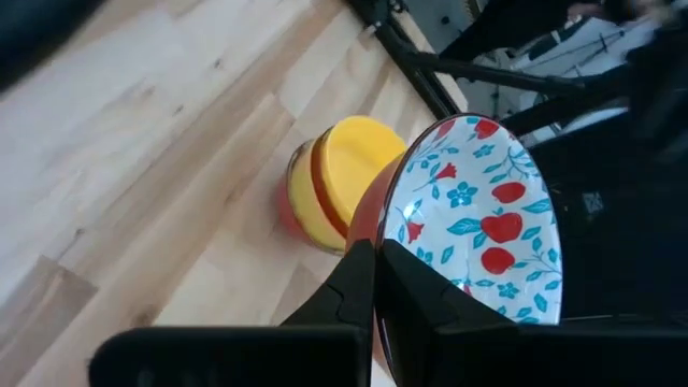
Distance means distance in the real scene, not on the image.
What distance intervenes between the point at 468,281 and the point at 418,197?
4.7cm

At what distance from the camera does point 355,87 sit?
1.737 feet

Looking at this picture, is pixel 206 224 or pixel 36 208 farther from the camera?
pixel 206 224

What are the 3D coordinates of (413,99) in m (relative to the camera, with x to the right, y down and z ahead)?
(0.126, -0.183, 0.653)

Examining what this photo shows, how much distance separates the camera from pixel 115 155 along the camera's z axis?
0.880ft

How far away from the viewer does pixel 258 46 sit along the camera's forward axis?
41.0 cm

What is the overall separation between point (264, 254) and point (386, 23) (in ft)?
1.568

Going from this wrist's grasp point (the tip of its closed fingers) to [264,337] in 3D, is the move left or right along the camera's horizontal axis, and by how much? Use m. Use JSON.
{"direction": "left", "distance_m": 0.018}

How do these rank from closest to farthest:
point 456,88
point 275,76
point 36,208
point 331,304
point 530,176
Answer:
point 331,304 → point 530,176 → point 36,208 → point 275,76 → point 456,88

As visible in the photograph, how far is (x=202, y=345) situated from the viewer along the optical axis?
35 mm

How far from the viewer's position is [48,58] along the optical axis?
25.5 centimetres

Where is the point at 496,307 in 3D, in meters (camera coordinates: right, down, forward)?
(0.068, 0.051, 0.158)

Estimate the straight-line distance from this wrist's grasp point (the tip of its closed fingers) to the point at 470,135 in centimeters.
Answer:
7.2

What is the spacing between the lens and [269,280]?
0.333 meters

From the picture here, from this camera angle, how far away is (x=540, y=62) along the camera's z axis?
10.803ft

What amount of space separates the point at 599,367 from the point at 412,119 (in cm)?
61.7

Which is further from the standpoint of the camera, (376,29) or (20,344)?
(376,29)

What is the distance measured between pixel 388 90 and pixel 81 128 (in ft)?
1.488

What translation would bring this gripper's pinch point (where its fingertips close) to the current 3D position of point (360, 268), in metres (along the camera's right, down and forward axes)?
(-0.007, -0.002, -0.026)

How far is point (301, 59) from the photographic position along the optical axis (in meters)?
0.458

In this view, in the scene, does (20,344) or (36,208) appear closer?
(20,344)

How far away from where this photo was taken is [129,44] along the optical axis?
0.986ft

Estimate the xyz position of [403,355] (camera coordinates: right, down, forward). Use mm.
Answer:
(13, 35, 78)

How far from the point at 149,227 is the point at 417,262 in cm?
25.2

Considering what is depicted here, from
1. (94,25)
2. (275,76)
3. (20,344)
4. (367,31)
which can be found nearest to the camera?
(20,344)

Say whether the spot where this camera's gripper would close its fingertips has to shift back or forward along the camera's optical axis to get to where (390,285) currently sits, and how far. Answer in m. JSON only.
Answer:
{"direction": "back", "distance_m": 0.024}

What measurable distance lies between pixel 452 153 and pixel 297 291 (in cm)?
25.0
